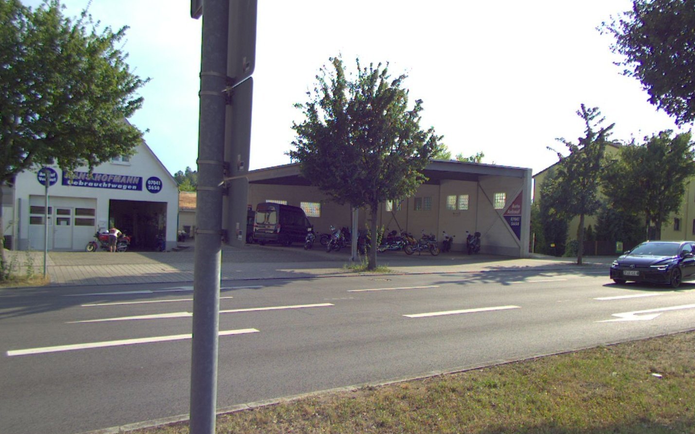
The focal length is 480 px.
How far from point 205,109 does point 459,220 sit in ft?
109

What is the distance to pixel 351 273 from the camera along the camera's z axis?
1639cm

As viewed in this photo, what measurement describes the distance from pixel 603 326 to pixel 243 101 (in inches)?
305

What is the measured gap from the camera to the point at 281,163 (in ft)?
89.7

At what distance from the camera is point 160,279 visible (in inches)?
510

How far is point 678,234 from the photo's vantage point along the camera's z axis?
4257cm

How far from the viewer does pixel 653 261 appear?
632 inches

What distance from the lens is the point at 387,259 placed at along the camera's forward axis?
21.9 m

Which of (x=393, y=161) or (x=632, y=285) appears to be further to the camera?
(x=393, y=161)

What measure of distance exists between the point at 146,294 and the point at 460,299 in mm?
6983

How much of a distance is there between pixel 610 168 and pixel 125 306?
30.4m

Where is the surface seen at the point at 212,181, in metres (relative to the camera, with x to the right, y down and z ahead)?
(-0.69, -0.18, 2.43)

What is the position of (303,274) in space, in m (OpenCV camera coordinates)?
(-1.47, 1.82, 15.63)

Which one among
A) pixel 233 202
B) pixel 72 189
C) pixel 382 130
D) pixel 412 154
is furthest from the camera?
pixel 72 189

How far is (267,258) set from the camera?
66.2 ft

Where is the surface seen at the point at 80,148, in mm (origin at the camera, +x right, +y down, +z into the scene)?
(-7826, -1929, 13607)

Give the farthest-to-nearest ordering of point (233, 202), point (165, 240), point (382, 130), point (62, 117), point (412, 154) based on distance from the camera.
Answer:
point (165, 240), point (412, 154), point (382, 130), point (62, 117), point (233, 202)

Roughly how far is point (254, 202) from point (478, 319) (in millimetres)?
34119

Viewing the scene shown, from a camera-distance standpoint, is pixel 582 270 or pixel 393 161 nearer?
pixel 393 161

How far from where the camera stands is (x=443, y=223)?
36059 mm

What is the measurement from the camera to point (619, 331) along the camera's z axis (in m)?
7.59

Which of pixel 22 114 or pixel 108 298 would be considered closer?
pixel 108 298

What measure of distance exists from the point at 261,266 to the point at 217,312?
891 centimetres
